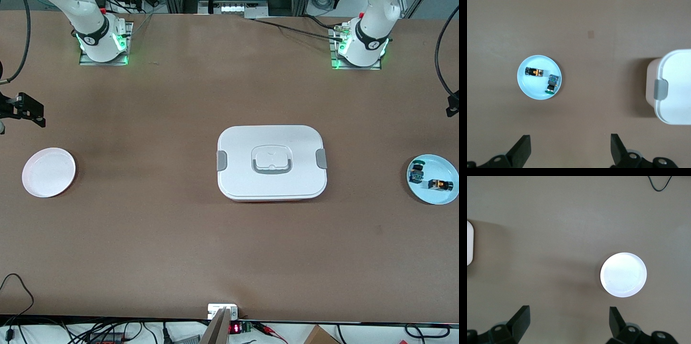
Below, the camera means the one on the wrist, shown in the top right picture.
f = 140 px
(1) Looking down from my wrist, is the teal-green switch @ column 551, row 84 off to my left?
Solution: Yes
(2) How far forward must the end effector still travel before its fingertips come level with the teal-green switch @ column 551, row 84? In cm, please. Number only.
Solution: 38.3
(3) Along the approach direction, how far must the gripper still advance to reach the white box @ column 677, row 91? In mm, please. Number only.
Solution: 245
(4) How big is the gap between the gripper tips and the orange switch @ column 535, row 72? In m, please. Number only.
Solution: 0.422
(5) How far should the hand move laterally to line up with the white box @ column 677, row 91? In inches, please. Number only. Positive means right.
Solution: +12.0
